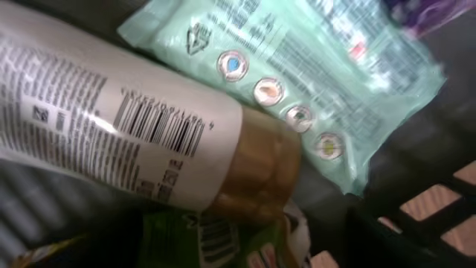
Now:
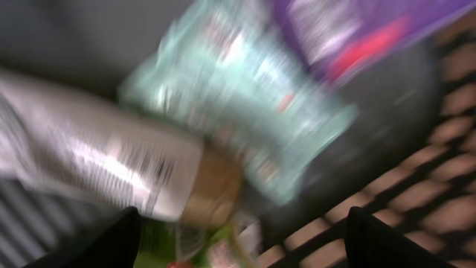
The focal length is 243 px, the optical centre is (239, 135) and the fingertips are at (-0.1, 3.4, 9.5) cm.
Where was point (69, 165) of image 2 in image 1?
[42, 129]
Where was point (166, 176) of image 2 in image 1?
[190, 149]
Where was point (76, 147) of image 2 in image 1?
[52, 101]
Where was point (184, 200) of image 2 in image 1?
[216, 186]
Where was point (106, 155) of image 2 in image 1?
[98, 117]
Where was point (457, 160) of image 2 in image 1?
out of view
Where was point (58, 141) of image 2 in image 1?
[22, 89]
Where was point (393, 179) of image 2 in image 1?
out of view
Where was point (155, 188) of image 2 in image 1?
[173, 167]
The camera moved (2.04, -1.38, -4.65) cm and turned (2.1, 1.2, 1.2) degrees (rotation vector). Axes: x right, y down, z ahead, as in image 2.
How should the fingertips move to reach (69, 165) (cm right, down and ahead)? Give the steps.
In image 1: (42, 129)
Lens distortion: small
Corrected for the turn = (42, 129) rotated by (-2.1, -1.2, -1.2) degrees = (33, 142)
Shift in x = 33 - 69 = -36 px
Pixels from centre = 33 - 239 = -206 px
Depth = (focal length * move right - pixels from centre * move ahead) / shift = (243 * 2.04 - (-206) * (-4.65)) / (-36) = (495.72 - 957.9) / (-36) = -462.18 / (-36) = 12.8 cm
Right of the camera = (x - centre x) * depth / focal length = (69 - 239) * 12.8 / 243 = -9.0 cm
Down from the camera = (y - centre y) * depth / focal length = (165 - 135) * 12.8 / 243 = 1.6 cm
Offset = (right, down, depth) - fingertips = (-9.0, 1.6, 12.8) - (-0.1, 3.4, 9.5) = (-8.9, -1.8, 3.3) cm
If I closed now, would that point be between the fingertips? no
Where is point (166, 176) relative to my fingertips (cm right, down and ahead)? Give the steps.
In image 1: (190, 149)
Lens distortion: small
Corrected for the turn = (190, 149) rotated by (-2.1, -1.2, -1.2) degrees = (185, 159)
Shift in x = 185 - 166 = 19 px
Pixels from centre = 185 - 239 = -54 px
Depth = (focal length * move right - pixels from centre * move ahead) / shift = (243 * 2.04 - (-54) * (-4.65)) / 19 = (495.72 - 251.1) / 19 = 244.62 / 19 = 12.9 cm
Right of the camera = (x - centre x) * depth / focal length = (166 - 239) * 12.9 / 243 = -3.9 cm
Down from the camera = (y - centre y) * depth / focal length = (176 - 135) * 12.9 / 243 = 2.2 cm
Offset = (right, down, depth) - fingertips = (-3.9, 2.2, 12.9) - (-0.1, 3.4, 9.5) = (-3.8, -1.2, 3.4) cm
If I closed now, would that point be between the fingertips? no
